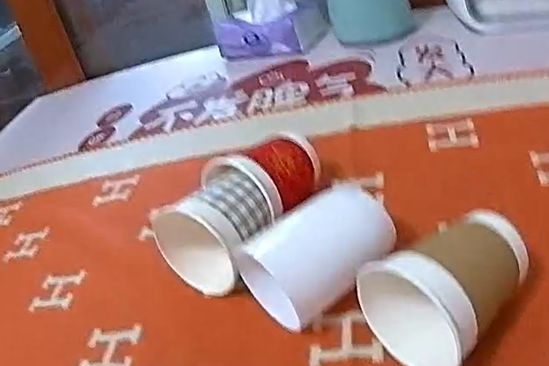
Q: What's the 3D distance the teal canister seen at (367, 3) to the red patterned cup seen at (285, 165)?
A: Best guess: 367 millimeters.
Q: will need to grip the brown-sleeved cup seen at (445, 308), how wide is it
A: I'd estimate 61 millimeters.
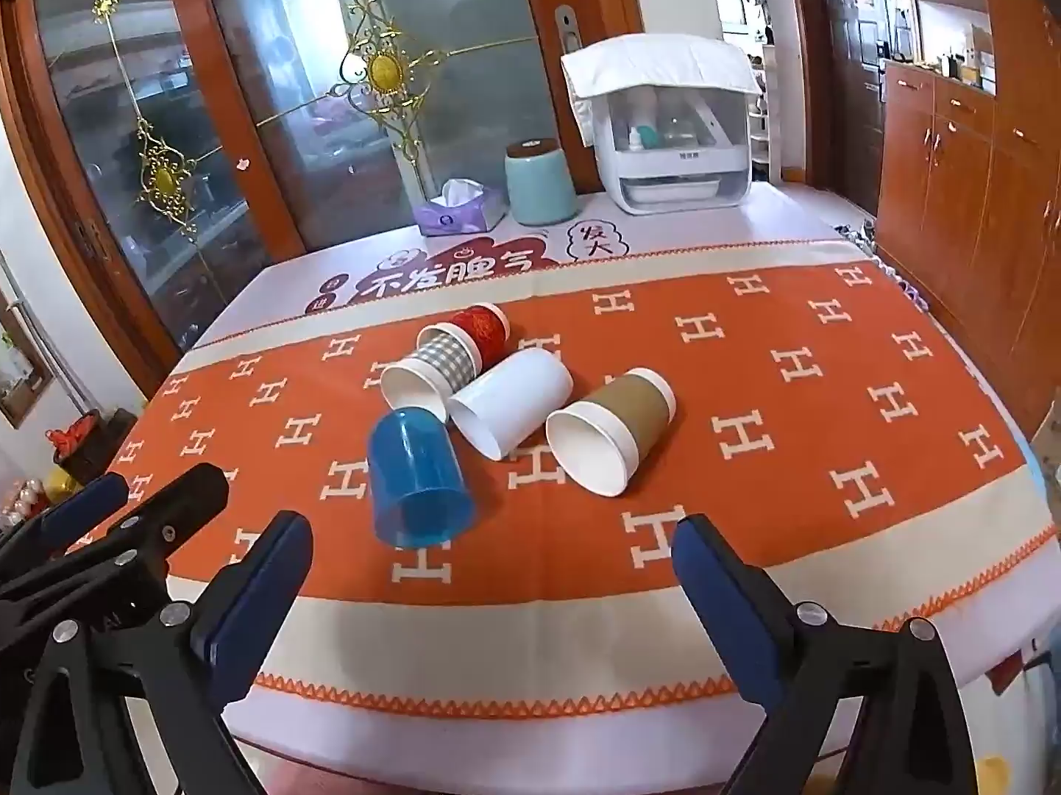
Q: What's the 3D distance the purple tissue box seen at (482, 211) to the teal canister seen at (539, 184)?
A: Best guess: 112 millimeters.
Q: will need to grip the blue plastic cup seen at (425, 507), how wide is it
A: I'd estimate 65 millimeters.
